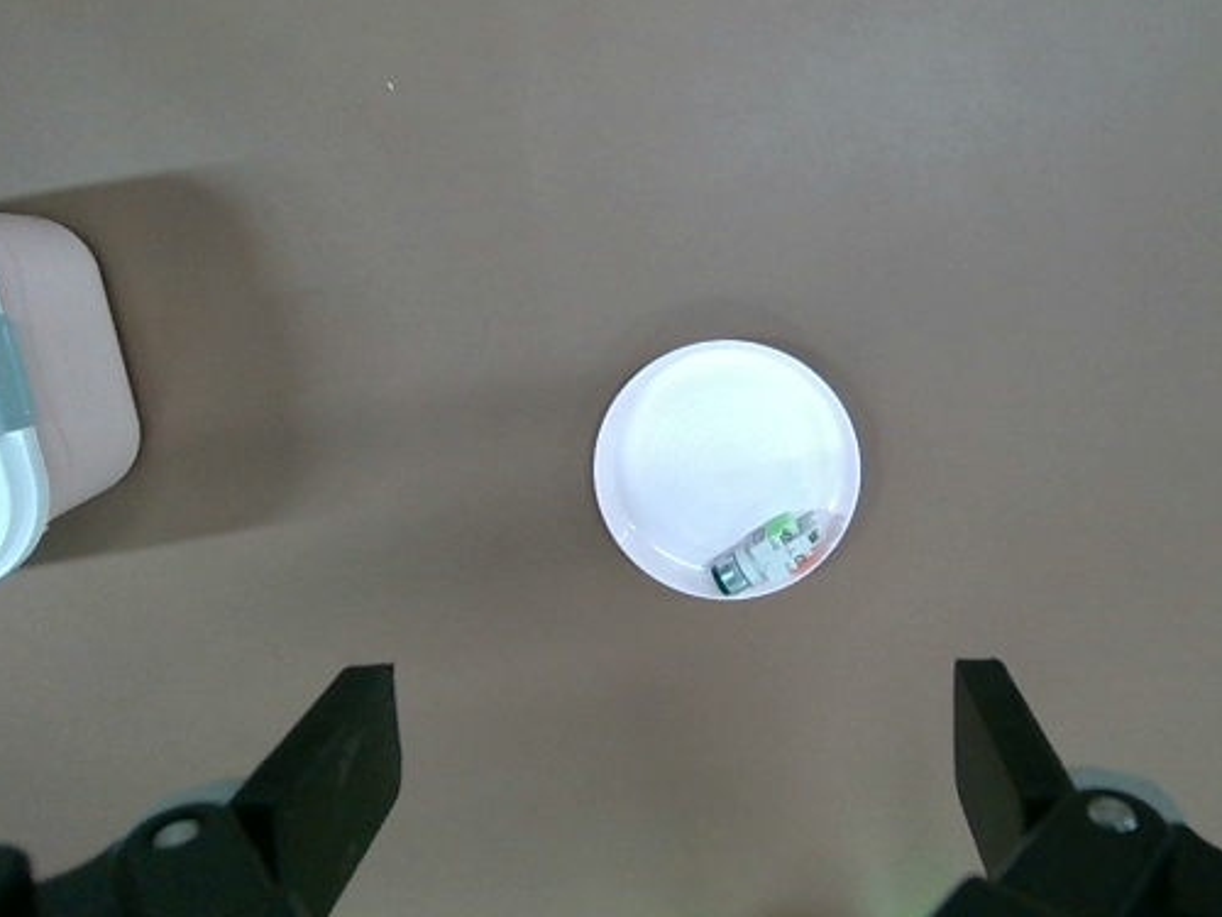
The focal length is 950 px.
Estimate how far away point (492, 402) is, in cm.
66.9
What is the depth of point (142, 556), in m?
0.684
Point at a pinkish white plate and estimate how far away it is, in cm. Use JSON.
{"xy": [697, 441], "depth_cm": 66.4}
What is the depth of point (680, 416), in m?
0.662
